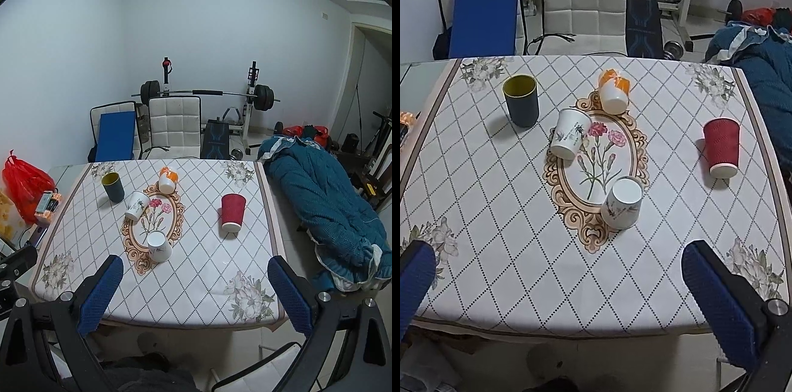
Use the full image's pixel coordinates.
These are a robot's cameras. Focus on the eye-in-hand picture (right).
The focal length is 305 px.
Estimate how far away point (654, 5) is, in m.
2.049
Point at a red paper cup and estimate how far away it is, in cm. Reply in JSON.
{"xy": [721, 147], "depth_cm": 57.6}
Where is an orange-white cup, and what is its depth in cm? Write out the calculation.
Pixel: (613, 90)
Opposite edges: (610, 115), (615, 69)
Size in pixels = √((615 - 610)² + (115 - 69)²) = 46 px
Real size ≈ 10.9 cm
Depth = focal length · real size / size in pixels = 305 · 10.9 / 46 = 72.3 cm
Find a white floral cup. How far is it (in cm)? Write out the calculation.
Pixel: (569, 132)
Opposite edges: (558, 156), (578, 110)
Size in pixels = √((578 - 558)² + (156 - 110)²) = 50 px
Real size ≈ 10.7 cm
Depth = focal length · real size / size in pixels = 305 · 10.7 / 50 = 65.3 cm
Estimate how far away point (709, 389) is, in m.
0.848
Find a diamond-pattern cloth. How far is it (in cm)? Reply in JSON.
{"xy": [505, 238], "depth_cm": 55.4}
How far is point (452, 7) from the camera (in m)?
1.331
